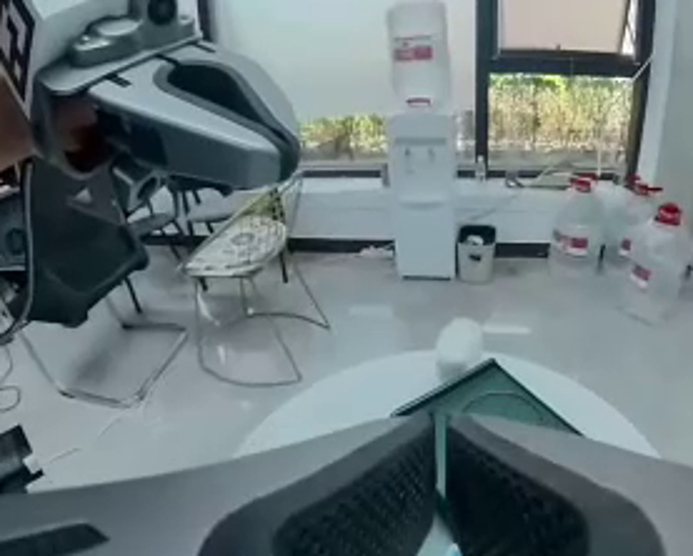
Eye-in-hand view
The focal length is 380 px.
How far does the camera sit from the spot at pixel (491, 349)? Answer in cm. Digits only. 168.7
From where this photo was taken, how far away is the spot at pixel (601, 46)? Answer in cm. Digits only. 174.0
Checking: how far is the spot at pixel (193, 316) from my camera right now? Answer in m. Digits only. 2.218
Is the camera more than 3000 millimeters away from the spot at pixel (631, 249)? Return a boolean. false
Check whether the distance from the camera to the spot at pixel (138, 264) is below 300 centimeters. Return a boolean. true
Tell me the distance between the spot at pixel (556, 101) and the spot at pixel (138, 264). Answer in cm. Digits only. 257.5
